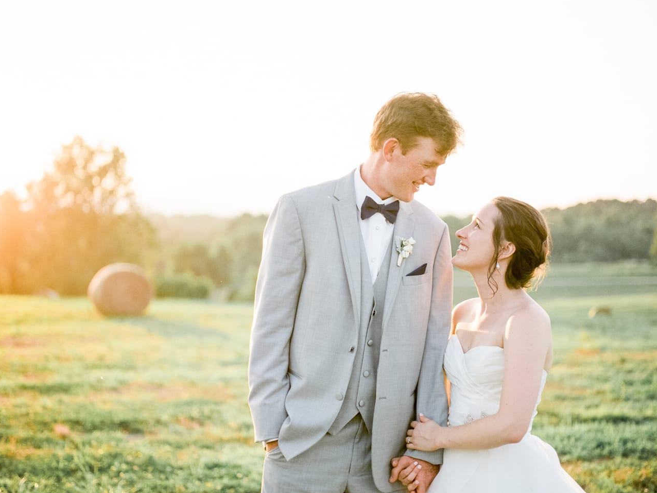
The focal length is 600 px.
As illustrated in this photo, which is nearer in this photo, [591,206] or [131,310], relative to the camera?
[591,206]

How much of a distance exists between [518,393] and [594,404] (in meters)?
4.47

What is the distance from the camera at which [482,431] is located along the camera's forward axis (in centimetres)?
221

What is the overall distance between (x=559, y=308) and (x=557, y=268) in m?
0.67

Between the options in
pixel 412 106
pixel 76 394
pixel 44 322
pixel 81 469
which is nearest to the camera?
pixel 412 106

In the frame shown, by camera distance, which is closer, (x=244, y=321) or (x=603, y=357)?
(x=603, y=357)

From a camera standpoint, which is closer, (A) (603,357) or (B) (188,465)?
(B) (188,465)

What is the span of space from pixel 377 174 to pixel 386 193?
0.09 meters

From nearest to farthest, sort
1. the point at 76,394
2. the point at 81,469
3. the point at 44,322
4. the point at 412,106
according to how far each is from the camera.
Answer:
1. the point at 412,106
2. the point at 81,469
3. the point at 76,394
4. the point at 44,322

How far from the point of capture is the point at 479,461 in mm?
2334

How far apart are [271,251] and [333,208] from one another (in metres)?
0.28

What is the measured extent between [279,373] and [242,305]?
9.42 meters

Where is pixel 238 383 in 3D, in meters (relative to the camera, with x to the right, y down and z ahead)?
(-1.07, 1.63, 7.11)

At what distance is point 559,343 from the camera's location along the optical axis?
7.84m

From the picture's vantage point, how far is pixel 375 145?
2.37 metres

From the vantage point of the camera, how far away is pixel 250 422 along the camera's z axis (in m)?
5.76

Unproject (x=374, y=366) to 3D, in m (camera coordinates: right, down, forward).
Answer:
(0.17, 0.46, 2.27)

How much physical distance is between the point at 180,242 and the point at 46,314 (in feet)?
9.36

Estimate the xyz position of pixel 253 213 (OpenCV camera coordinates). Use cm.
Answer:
(-134, -58, 1058)

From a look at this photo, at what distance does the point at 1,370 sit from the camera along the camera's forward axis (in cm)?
707

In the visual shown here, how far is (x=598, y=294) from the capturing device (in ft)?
28.7

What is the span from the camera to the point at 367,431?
227 cm

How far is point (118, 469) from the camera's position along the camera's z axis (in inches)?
178
